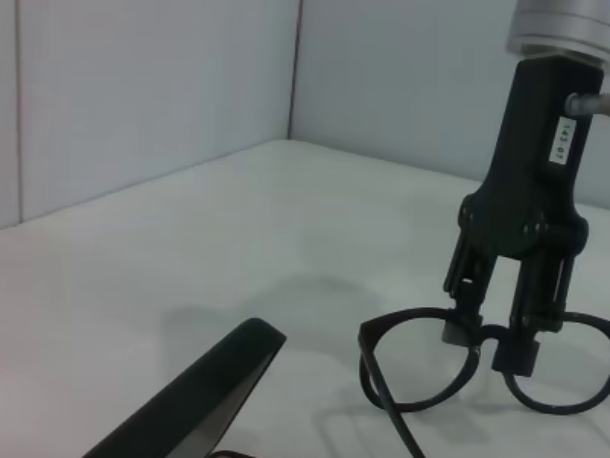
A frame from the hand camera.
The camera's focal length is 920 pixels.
Operator: Which has the lower depth value, pixel (367, 451) or pixel (183, 157)?
Robot: pixel (367, 451)
Operator: Based on this photo, what's the distance between pixel (168, 324) and pixel (499, 393)? Report lengths in millimeters.
Robot: about 190 mm
Operator: distance camera pixel (481, 90)
Report lengths in millimeters.
Robot: about 892 mm
Operator: Find the distance between pixel (165, 160) and the camera. Report lengths in millimeters.
Robot: about 790 mm
